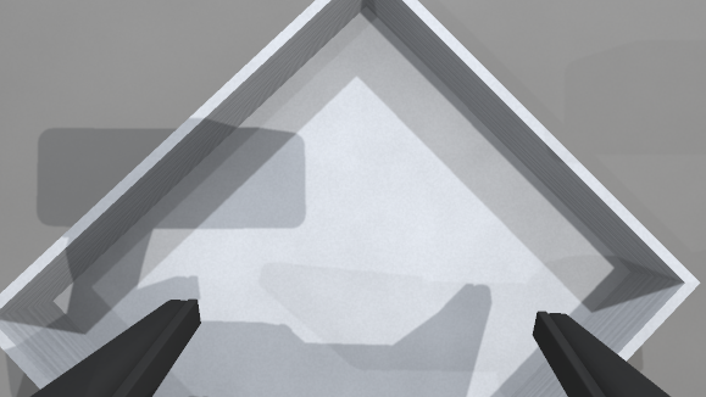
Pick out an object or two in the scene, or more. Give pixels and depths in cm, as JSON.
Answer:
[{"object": "tray", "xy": [350, 236], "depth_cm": 11.5}]

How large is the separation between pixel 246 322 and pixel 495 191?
0.084 m

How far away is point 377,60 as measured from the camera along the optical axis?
117 millimetres

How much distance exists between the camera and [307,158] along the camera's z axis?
0.116 metres

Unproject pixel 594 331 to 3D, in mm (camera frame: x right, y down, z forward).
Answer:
(68, 38, 106)

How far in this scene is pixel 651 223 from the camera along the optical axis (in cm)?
11.7

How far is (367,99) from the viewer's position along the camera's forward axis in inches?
4.59

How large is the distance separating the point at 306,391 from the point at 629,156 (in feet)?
0.403

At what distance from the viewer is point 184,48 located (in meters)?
0.121

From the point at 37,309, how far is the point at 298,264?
7.2 centimetres

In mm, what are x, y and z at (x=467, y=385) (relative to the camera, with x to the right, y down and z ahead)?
(34, 55, 112)

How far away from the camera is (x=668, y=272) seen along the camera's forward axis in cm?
9.6

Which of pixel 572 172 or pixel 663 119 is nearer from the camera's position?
pixel 572 172

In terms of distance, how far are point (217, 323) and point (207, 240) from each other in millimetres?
25

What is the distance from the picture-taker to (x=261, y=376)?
11.3cm

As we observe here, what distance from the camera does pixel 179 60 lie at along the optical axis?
0.121 meters
